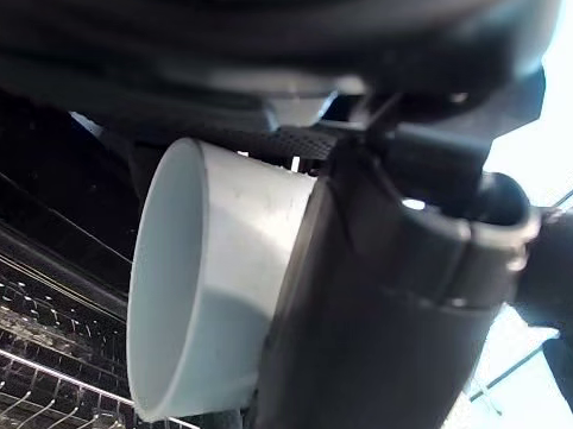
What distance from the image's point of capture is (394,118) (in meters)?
0.056

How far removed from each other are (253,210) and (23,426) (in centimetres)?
38.2

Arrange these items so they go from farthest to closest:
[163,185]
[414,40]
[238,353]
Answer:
[163,185] > [238,353] > [414,40]

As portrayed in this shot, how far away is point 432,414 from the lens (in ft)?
0.193

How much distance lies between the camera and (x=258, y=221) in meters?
0.088

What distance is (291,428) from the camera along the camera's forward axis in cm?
6.6

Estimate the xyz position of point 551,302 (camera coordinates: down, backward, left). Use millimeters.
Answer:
(19, -78, -57)

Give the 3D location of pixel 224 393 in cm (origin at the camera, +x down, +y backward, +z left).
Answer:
(4.8, -9.2, 1.7)

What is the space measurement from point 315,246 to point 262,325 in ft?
0.115

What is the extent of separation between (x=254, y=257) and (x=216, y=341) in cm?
2.3

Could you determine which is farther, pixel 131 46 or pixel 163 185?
pixel 163 185

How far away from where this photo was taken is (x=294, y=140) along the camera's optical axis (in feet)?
0.348

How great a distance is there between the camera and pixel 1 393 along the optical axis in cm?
30.3

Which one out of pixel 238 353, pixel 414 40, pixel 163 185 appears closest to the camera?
pixel 414 40

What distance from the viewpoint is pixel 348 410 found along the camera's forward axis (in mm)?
60

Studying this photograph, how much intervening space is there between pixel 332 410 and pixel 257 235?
0.041 m

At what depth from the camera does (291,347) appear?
64 mm

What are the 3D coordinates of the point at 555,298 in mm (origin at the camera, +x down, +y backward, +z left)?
(18, -78, -58)

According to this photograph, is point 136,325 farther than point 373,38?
Yes

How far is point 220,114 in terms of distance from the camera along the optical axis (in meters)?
0.059

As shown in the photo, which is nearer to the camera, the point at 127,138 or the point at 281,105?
the point at 281,105

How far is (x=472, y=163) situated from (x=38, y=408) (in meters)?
0.415
